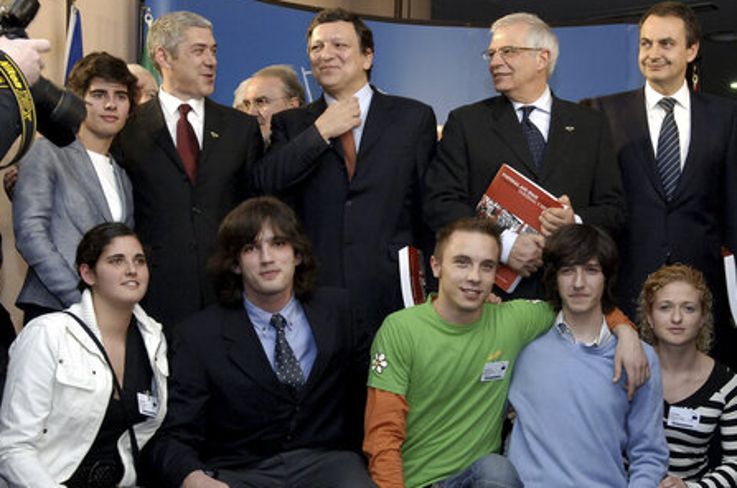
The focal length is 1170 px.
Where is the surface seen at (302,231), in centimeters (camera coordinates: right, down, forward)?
(-19, -4, 344)

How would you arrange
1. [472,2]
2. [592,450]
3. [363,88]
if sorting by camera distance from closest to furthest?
1. [592,450]
2. [363,88]
3. [472,2]

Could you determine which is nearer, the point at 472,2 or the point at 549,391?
the point at 549,391

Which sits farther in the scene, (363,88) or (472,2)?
(472,2)

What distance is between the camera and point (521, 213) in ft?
11.3

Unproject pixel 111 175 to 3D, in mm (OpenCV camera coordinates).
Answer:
(-801, -213, 3769)

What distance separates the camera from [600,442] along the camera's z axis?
10.4 ft

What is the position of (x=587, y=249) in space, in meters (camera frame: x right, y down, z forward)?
(0.61, 0.02, 3.26)

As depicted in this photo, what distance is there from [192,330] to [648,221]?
145cm

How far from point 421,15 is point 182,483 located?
578 centimetres

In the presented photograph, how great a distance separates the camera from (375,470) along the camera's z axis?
3135 millimetres

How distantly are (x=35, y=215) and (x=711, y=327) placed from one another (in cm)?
207

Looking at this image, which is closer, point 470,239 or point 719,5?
point 470,239

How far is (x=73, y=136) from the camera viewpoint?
7.39 feet

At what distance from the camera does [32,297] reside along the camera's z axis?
3.59m

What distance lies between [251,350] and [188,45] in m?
1.21

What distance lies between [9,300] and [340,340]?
2.14 metres

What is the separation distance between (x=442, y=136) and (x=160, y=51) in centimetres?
101

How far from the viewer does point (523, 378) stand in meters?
3.27

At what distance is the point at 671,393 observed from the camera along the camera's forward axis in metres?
3.40

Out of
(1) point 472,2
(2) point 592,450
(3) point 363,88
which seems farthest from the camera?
(1) point 472,2

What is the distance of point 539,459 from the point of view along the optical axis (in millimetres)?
3198

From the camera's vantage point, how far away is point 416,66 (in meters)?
6.45
